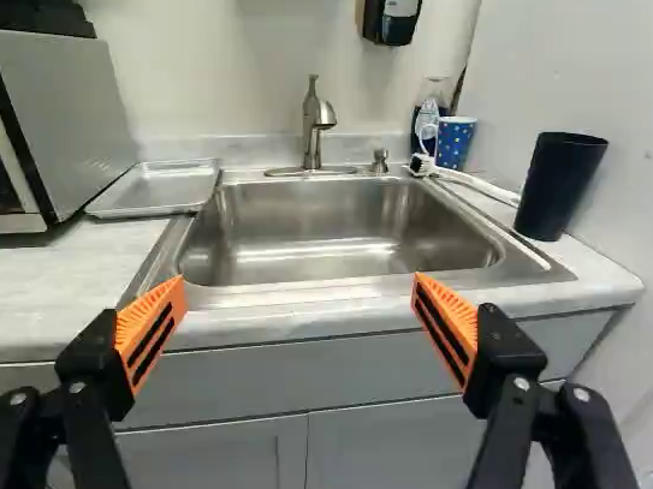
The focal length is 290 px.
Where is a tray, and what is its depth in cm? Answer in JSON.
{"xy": [155, 188], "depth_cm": 70.4}
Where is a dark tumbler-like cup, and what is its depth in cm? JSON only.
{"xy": [567, 157], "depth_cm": 41.7}
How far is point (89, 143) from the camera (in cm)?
58.0
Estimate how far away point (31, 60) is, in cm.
43.1
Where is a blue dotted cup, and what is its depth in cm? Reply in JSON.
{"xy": [455, 130], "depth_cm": 71.5}
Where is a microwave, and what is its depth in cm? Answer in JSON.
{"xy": [16, 136], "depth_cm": 40.6}
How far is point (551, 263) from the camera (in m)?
0.427
